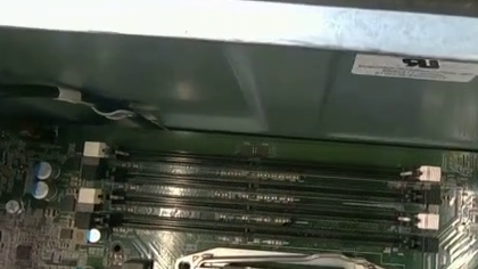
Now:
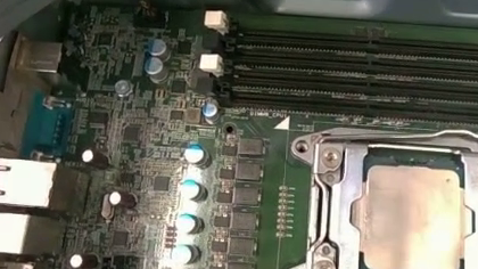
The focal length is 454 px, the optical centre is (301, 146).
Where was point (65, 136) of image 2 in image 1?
out of view
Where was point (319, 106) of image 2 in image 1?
[202, 226]
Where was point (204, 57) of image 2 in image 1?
[82, 191]
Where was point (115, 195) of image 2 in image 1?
out of view
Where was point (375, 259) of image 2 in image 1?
out of view
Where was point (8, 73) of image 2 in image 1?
out of view
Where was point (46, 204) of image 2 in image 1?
out of view
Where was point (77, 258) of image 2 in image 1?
out of view
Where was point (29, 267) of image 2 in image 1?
out of view
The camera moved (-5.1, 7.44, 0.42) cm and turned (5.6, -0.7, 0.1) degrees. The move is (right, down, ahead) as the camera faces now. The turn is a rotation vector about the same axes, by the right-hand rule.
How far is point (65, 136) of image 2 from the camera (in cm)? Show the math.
Same point in image 1: out of view, so can't triangulate
Estimated depth ~ 19.5 cm
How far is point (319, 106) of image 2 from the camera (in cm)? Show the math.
Same point in image 1: (202, 226)
Lens distortion: small
With the camera's turn undone = (202, 226) rotated by (-5.6, 0.7, -0.1) degrees = (206, 273)
Parallax in y = 273 - 106 = 167 px
Pixels from centre = 273 - 146 = 127 px
Depth = (focal length * move down - pixels from centre * move ahead) / parallax = (454 * 7.44 - 127 * 0.42) / 167 = (3377.76 - 53.34) / 167 = 3324.42 / 167 = 19.9 cm
